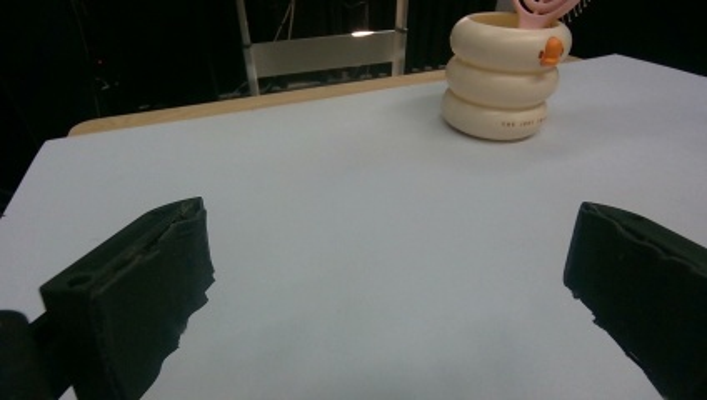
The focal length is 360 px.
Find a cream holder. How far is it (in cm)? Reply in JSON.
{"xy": [502, 70], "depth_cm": 30.6}
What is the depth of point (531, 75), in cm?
30.5
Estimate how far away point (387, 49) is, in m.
1.776
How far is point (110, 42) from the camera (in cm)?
155.8
